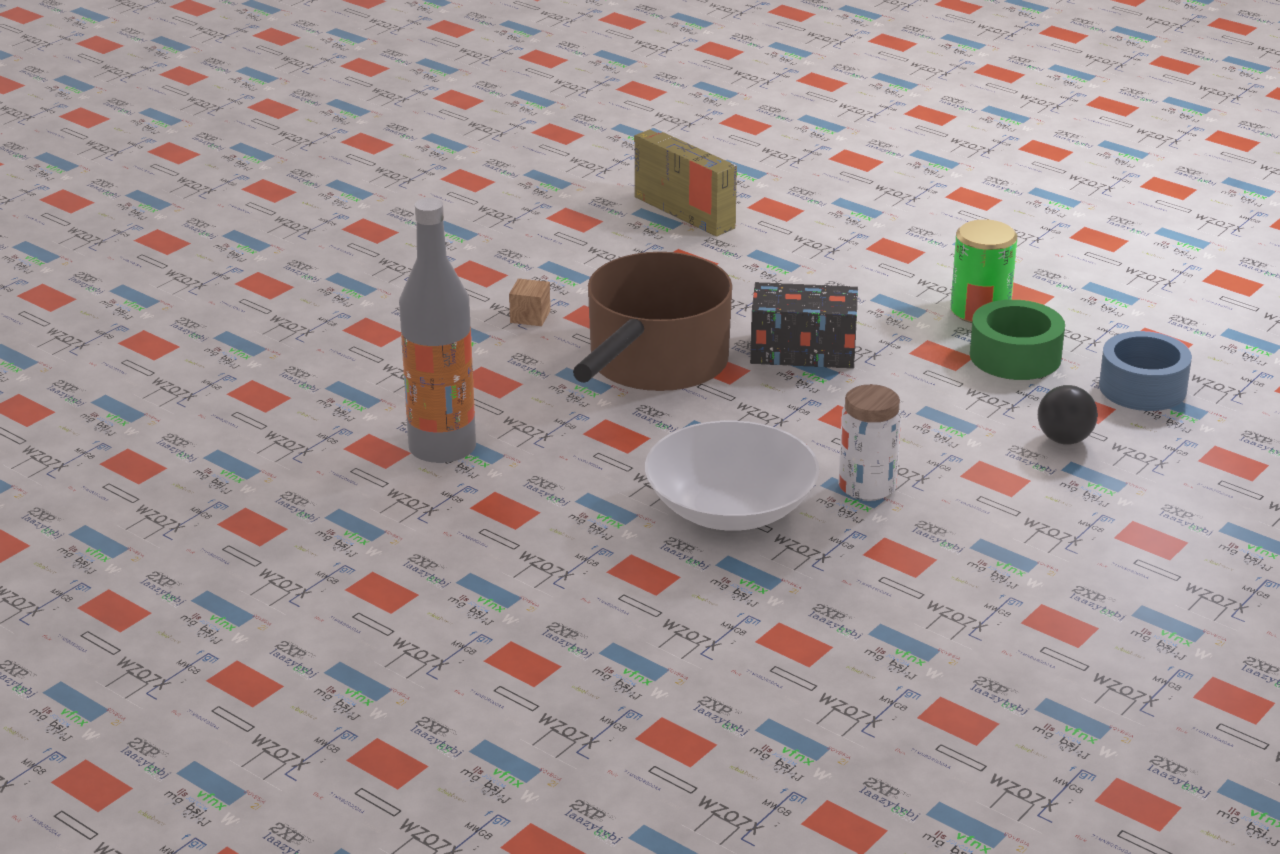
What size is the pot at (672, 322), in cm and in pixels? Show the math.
Real span: about 16.4 cm
Edges: (589, 312), (729, 329)
Span in pixels = sqrt((729 - 589)^2 + (329 - 312)^2) = 141 px
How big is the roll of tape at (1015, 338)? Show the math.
Real span: about 10.7 cm
Edges: (971, 335), (1062, 343)
Span in pixels = sqrt((1062 - 971)^2 + (343 - 335)^2) = 91 px
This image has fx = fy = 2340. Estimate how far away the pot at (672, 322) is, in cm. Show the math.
Depth = focal length * real span / span in pixels = 2340 * 16.4 / 141 = 272.2 cm
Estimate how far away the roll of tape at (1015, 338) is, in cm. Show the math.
Depth = focal length * real span / span in pixels = 2340 * 10.7 / 91 = 275.1 cm
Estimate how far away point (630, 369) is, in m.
2.726
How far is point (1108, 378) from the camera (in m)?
2.704
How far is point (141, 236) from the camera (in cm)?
306.6
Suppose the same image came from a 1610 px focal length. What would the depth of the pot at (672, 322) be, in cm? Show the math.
Depth = focal length * real span / span in pixels = 1610 * 16.4 / 141 = 187.3 cm
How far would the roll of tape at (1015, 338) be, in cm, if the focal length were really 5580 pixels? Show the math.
Depth = focal length * real span / span in pixels = 5580 * 10.7 / 91 = 656.1 cm
